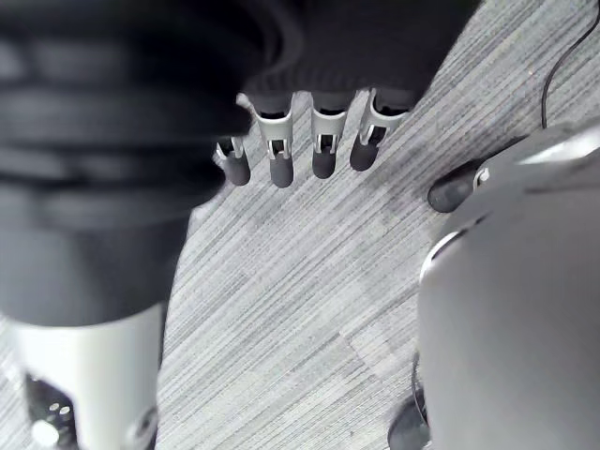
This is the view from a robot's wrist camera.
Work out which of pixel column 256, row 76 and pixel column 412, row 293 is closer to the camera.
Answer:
pixel column 256, row 76
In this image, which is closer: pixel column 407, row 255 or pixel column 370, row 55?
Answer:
pixel column 370, row 55
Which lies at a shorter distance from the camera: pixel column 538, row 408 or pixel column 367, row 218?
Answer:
pixel column 538, row 408
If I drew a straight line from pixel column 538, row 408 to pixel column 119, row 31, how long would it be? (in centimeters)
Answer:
18.8 centimeters
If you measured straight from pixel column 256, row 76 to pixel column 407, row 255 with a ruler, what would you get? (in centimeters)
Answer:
52.2 centimeters
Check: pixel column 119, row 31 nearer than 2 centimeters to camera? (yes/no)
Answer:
no
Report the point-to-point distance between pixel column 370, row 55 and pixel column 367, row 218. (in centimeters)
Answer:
48.6 centimeters
